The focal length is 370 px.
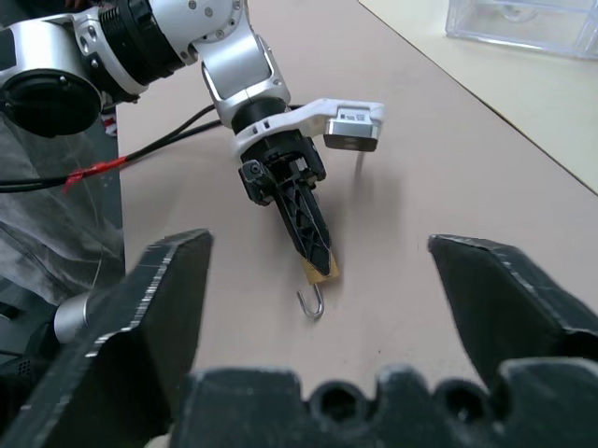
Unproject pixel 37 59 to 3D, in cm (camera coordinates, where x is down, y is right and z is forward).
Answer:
(-10.8, -17.1, 24.2)

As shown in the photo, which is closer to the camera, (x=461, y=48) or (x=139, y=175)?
(x=139, y=175)

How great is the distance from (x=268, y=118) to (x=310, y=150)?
1.45 inches

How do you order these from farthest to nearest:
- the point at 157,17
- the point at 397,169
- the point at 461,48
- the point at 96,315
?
the point at 461,48
the point at 397,169
the point at 157,17
the point at 96,315

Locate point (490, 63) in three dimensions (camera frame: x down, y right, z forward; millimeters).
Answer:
(-183, 223, 424)

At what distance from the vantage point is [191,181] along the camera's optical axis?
359 mm

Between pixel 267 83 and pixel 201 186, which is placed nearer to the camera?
pixel 267 83

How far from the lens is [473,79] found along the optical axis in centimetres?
41.0

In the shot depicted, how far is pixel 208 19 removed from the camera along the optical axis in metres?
0.249

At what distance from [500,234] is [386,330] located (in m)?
0.120

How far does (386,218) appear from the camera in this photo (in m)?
0.305

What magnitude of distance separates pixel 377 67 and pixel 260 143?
0.265 meters

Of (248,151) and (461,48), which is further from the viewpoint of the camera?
(461,48)

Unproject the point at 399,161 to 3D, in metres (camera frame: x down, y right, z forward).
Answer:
(-0.056, 0.095, 0.341)

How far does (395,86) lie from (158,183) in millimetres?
280

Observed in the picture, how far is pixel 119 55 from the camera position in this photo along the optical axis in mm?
257

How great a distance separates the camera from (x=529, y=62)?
0.415 meters

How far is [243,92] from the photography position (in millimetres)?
265

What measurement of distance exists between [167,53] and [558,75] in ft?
1.304

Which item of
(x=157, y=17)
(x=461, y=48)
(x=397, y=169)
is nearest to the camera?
(x=157, y=17)

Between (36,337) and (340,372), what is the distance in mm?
313

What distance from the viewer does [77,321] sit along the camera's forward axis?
0.368 m

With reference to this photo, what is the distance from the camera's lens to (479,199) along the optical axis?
30.6cm
